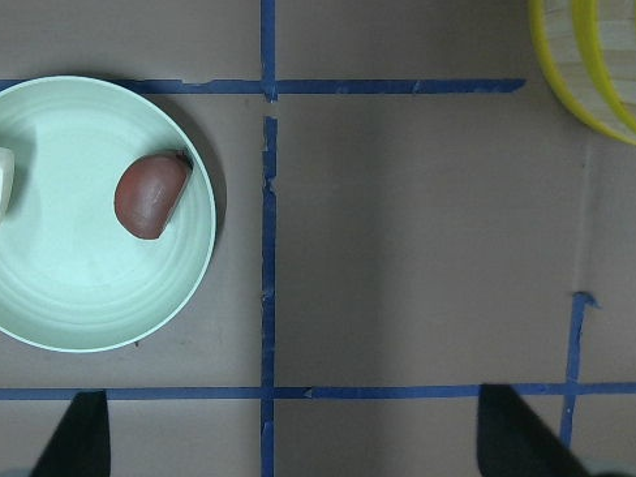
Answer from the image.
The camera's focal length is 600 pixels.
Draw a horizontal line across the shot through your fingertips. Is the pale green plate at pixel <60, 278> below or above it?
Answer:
Above
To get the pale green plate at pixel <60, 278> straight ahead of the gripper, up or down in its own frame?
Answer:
Down
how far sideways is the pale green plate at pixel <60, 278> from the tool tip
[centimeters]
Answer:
Left by 15.1 cm
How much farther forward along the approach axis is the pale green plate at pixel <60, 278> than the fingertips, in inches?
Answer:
~11.4 in
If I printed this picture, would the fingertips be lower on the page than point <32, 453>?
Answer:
No
